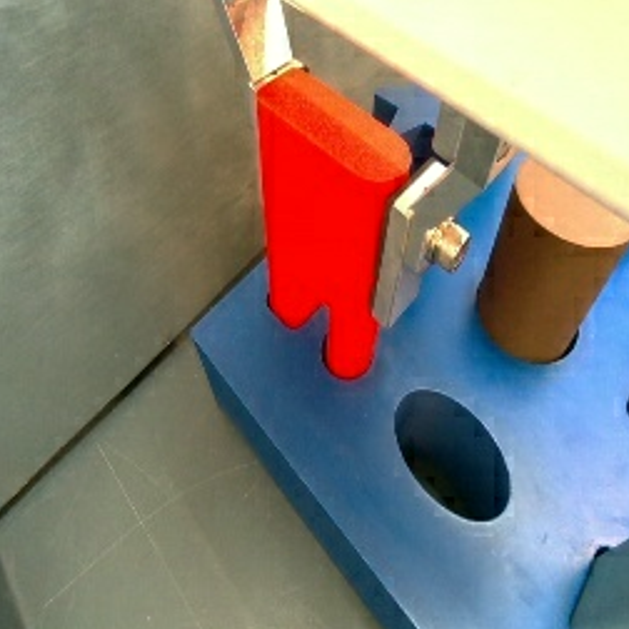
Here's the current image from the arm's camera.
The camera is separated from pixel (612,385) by 0.155 metres.
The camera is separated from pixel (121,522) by 0.188 metres.
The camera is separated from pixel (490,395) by 0.157 metres.
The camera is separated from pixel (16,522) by 0.189 metres.
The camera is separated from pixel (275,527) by 0.185 metres.
